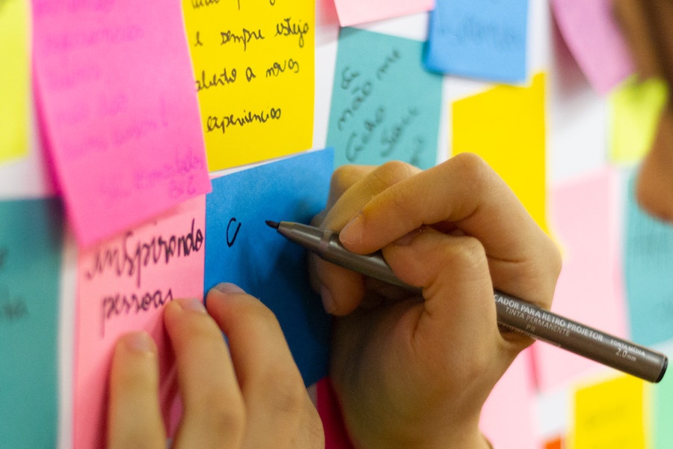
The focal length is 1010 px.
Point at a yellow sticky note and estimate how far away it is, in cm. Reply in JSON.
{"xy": [508, 138], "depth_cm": 45.0}
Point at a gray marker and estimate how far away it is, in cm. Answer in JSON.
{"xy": [505, 310], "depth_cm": 35.2}
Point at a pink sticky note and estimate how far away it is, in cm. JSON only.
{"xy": [584, 270], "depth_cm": 49.9}
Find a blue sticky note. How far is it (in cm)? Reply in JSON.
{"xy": [269, 248], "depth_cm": 35.3}
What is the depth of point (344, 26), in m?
0.363
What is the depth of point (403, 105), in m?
0.398
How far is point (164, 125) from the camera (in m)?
0.308
